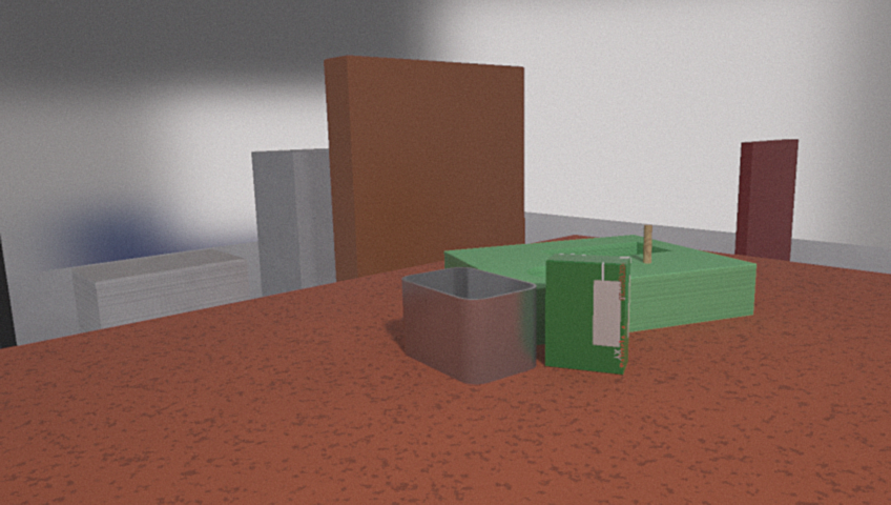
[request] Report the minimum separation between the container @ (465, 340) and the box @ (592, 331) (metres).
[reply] 0.006
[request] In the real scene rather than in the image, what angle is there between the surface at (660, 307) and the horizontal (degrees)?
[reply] 90
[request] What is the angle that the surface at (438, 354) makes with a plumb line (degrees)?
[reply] 0
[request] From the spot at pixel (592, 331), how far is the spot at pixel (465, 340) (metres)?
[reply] 0.080
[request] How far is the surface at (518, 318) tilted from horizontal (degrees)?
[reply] 90
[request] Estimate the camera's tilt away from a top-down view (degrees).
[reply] 79
